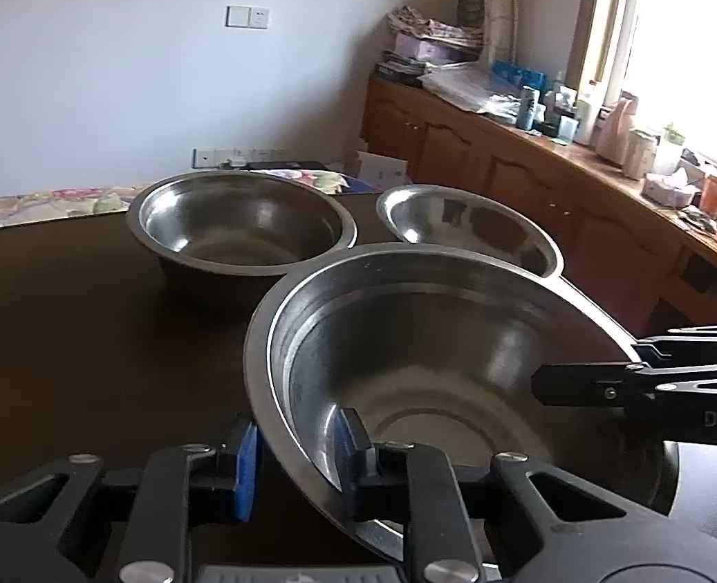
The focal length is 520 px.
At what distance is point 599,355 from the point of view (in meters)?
0.20

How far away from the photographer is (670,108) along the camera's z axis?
141.3 centimetres

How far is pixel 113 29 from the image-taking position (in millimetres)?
1466

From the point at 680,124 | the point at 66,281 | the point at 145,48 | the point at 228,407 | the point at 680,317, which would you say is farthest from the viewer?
the point at 145,48

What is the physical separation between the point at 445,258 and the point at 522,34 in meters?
1.87

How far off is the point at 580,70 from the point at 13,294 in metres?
1.78

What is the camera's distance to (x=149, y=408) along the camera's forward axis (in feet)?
0.63

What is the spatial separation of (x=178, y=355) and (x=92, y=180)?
1808 mm

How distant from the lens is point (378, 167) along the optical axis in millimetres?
1942

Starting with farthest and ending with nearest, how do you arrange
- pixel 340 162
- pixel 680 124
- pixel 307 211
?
pixel 340 162 → pixel 680 124 → pixel 307 211

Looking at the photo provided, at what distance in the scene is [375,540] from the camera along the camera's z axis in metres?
0.11

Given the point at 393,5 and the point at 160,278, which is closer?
the point at 160,278

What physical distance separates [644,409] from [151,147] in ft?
6.31

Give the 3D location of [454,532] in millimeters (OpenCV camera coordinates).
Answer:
(14, 34, 67)

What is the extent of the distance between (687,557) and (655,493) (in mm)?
106

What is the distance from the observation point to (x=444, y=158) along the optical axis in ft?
5.62

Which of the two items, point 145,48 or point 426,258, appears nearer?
point 426,258

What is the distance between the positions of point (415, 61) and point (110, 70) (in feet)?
3.67

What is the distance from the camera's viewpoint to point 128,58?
1549 mm

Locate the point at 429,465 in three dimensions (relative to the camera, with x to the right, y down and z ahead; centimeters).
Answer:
(1.3, 3.1, 8.9)

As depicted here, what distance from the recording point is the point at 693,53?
4.217 feet

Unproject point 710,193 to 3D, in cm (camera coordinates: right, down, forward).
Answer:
(92.0, -25.5, 108.6)

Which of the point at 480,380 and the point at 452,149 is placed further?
the point at 452,149
